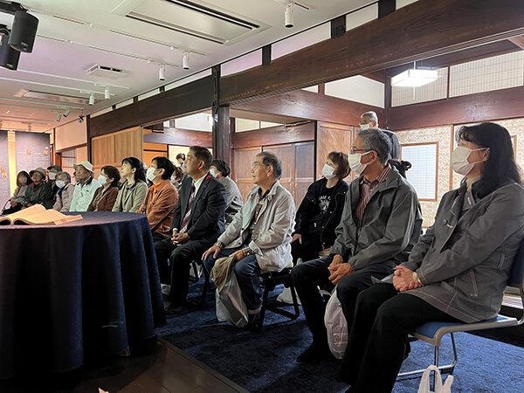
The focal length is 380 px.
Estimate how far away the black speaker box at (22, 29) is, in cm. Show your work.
Edges: (27, 11), (18, 51)
Real span ≈ 33.5 cm
Span in pixels = √((27 - 18)² + (51 - 11)²) = 41 px
Distance from the camera = focal length · real span / span in pixels = 380 · 33.5 / 41 = 310.5 cm
